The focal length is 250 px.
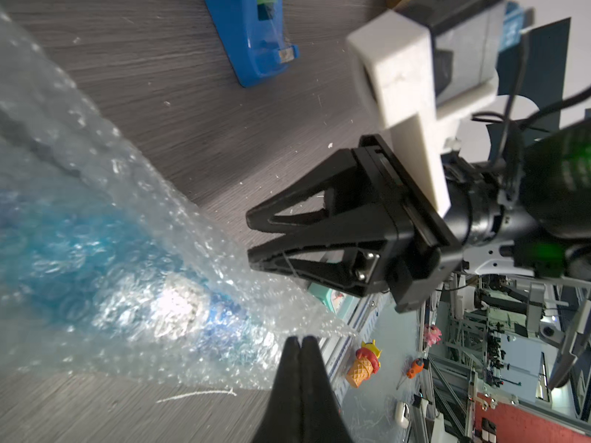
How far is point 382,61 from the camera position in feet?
0.256

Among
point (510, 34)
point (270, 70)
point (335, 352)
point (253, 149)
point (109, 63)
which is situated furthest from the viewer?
point (335, 352)

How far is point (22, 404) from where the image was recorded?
13.1 centimetres

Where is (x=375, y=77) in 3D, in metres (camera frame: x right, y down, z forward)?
(0.027, -0.045, 0.081)

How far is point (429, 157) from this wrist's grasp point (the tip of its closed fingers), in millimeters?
94

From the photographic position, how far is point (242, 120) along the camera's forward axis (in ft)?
0.756

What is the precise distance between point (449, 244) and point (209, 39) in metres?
0.226

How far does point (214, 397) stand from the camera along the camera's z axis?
222 mm

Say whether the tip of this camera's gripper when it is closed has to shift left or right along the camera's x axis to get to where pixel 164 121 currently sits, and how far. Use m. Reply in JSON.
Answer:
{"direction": "left", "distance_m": 0.094}

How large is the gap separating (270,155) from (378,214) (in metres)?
0.162

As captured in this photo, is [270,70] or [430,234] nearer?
[430,234]

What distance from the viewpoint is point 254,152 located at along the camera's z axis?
24.2cm

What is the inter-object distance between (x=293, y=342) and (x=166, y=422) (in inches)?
6.71

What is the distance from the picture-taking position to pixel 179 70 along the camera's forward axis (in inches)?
7.19

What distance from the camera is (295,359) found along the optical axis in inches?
3.19

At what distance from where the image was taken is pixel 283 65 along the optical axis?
0.226 m

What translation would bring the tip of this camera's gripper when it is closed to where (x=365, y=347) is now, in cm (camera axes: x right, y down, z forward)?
(11.9, 15.2, 32.8)

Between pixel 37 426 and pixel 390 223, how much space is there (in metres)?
0.211

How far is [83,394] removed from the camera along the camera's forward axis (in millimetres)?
150

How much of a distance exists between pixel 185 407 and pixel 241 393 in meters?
0.060

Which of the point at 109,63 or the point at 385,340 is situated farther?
the point at 385,340

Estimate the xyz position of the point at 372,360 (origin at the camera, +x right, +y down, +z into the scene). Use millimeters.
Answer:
(122, 207, 400)

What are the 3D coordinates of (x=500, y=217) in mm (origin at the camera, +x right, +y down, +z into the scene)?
(127, -2, 152)

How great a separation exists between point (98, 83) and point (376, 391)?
2.031 feet

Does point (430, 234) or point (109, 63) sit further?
point (109, 63)

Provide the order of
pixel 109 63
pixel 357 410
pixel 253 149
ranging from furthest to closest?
pixel 357 410
pixel 253 149
pixel 109 63

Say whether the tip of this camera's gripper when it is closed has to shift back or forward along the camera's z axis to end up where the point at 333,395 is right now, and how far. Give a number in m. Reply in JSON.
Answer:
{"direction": "back", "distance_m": 0.028}
